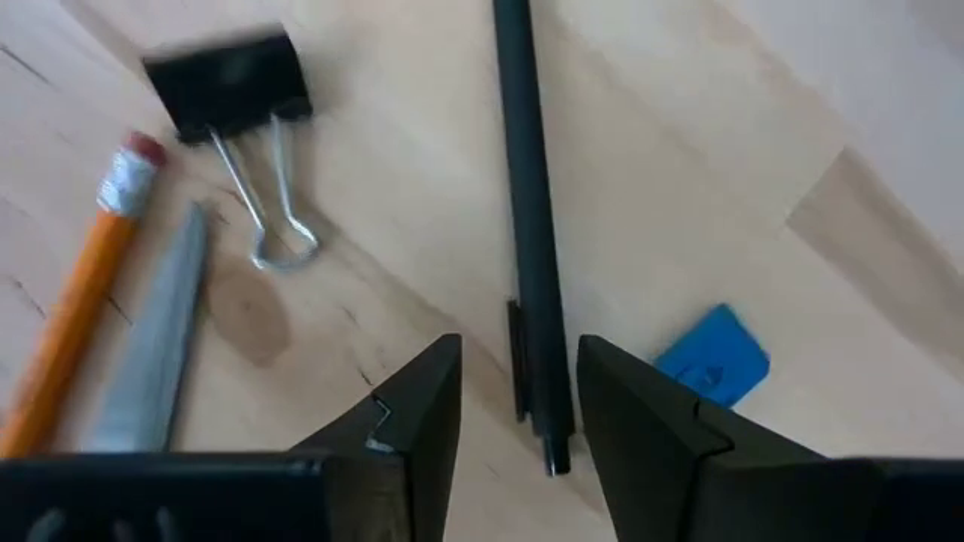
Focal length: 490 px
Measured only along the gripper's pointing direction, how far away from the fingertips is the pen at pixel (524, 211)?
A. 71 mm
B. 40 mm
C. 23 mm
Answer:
C
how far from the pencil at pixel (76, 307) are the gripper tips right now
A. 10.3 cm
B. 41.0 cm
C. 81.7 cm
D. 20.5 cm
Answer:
A
